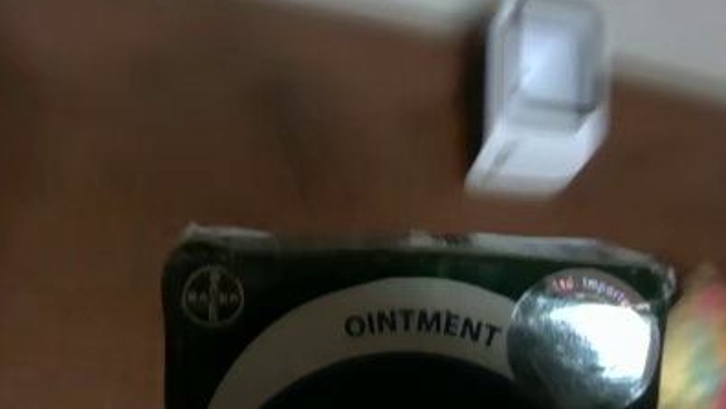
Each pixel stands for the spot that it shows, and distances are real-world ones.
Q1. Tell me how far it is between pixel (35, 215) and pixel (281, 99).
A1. Approximately 0.178 m

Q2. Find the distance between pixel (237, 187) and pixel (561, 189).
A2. Approximately 0.257 m

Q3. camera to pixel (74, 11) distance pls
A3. Approximately 0.431 m

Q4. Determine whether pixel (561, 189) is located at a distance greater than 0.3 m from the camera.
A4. Yes

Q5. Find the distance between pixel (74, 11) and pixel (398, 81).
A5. Approximately 0.239 m

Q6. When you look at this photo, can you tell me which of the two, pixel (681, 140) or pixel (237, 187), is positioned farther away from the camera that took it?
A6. Pixel (681, 140)

